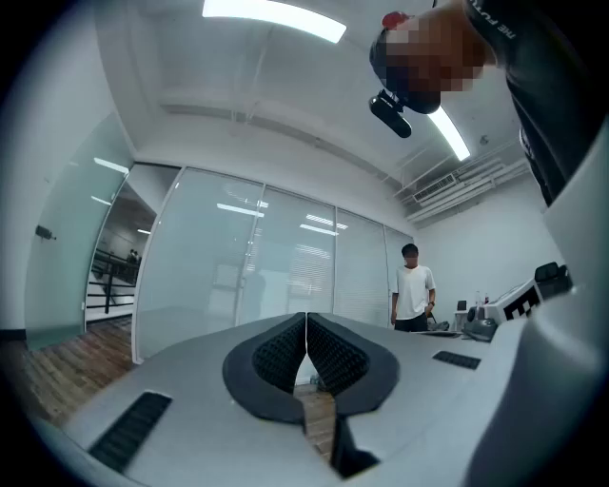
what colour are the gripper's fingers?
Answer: black
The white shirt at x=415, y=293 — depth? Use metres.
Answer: approximately 1.41 metres
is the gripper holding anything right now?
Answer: no, nothing in the jaws
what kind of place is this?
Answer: an indoor office or lab-type room
